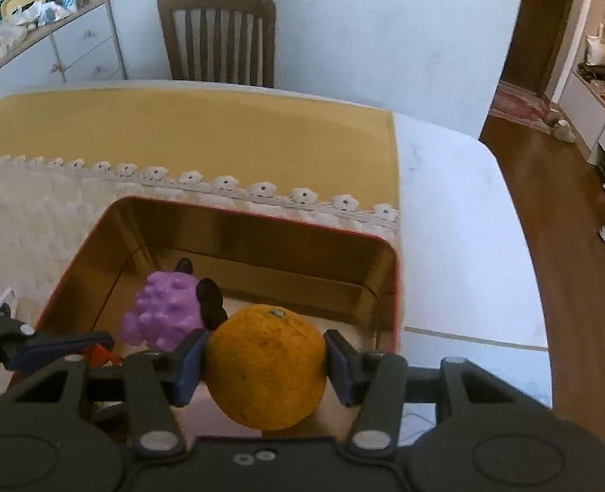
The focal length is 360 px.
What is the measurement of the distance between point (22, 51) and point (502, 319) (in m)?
1.082

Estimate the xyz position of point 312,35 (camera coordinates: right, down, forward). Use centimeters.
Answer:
(4.4, -63.7, 96.2)

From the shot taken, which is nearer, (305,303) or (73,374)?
(73,374)

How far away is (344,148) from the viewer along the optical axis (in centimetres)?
35.5

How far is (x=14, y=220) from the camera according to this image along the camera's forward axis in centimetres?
27.6

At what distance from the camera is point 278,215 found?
29.2 cm

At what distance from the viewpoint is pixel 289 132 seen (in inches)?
14.42

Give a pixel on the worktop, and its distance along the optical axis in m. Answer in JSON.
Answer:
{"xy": [459, 223], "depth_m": 0.306}

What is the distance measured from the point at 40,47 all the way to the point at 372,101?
3.361 ft

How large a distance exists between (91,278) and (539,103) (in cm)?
302.4

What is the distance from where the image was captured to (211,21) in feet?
3.080

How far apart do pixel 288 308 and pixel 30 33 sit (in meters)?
1.085

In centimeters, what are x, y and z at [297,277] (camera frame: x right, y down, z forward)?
(-0.4, 2.1, 24.2)

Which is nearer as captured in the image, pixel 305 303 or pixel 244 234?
pixel 244 234

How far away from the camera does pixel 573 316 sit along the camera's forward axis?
1109 mm

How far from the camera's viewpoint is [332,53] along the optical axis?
998 millimetres

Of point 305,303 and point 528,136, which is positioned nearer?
point 305,303

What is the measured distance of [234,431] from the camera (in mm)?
172
